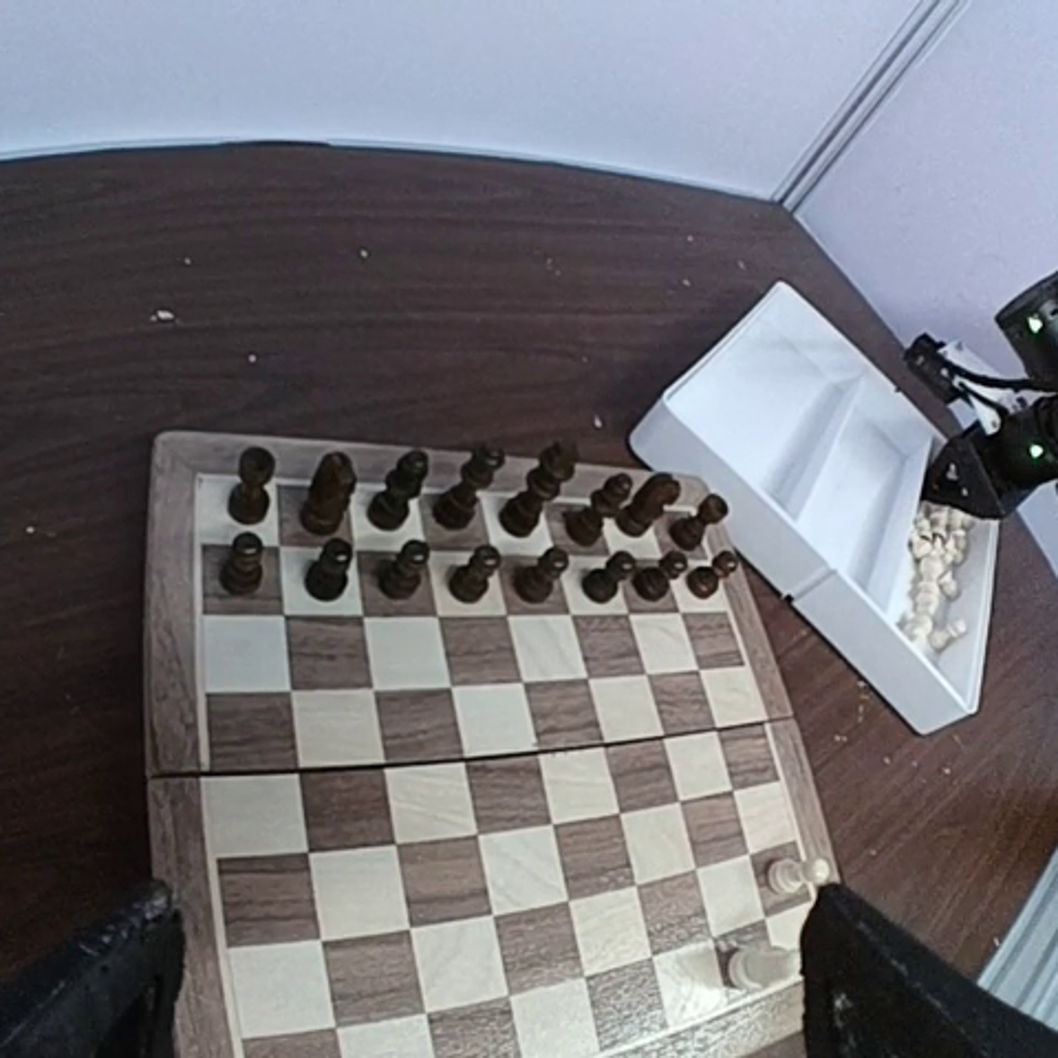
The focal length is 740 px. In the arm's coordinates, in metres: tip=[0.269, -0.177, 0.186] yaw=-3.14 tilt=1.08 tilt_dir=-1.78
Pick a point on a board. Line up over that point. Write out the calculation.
Board: at (483, 827)
Where the gripper would land: (320, 967)
Error right in the image ~ 0.055 m
Error up in the image ~ 0.055 m
Image right, in the arm's axes = (cos(yaw), sin(yaw)) = (cos(-3.14), sin(-3.14)) = (-1.000, -0.002)
Image up, in the arm's axes = (-sin(yaw), cos(yaw)) = (0.002, -1.000)
Move = error right * image right + error up * image up = 0.055 * (-1.000, -0.002) + 0.055 * (0.002, -1.000) = (-0.055, -0.055) m
Goal = tip + move = (0.269, -0.177) + (-0.055, -0.055) = (0.214, -0.232) m
Length of the move = sqrt((-0.055)**2 + (-0.055)**2) = 0.078 m
Lined up already (within 0.02 m)? 0.078 >= 0.02, so no
